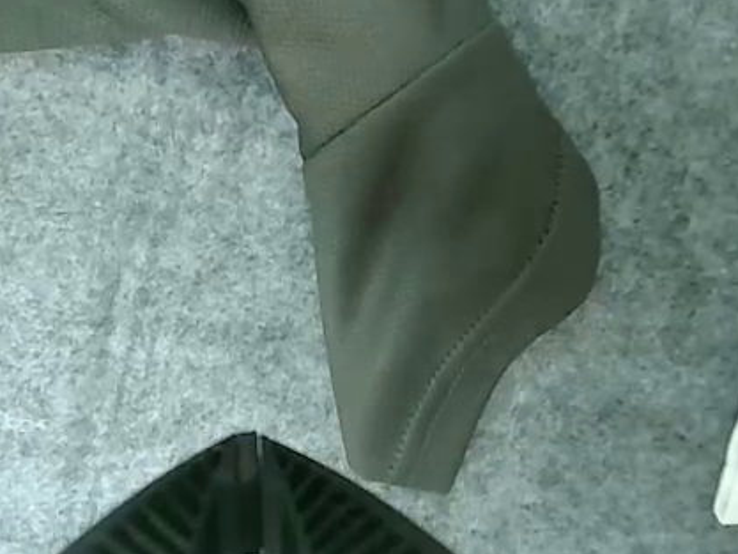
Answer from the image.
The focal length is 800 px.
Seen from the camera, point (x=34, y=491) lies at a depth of 20.8 centimetres.
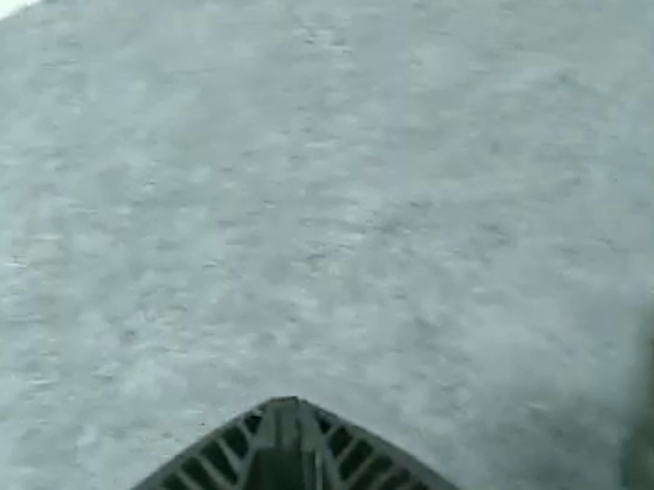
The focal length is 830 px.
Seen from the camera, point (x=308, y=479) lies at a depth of 11.9 centimetres.
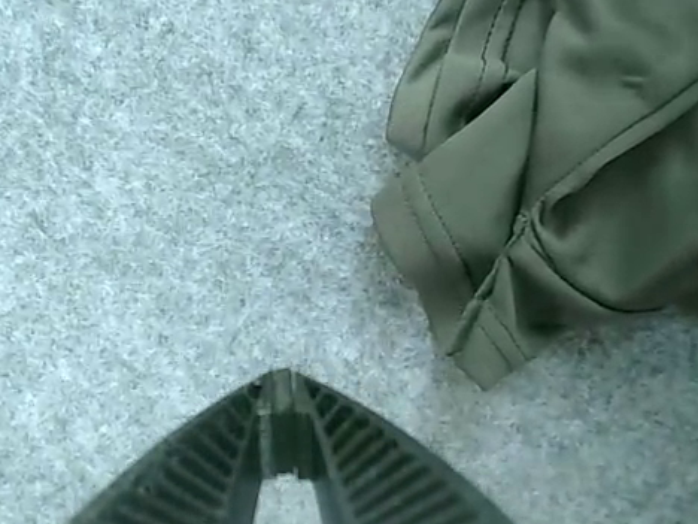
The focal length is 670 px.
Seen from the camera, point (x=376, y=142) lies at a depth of 22.1 centimetres.
